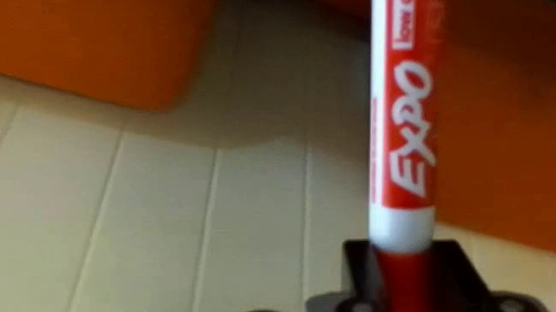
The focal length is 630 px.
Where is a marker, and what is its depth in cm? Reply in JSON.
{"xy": [396, 24], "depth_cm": 13.9}
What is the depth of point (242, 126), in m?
0.570
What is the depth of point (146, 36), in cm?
45.8
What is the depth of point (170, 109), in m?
0.556
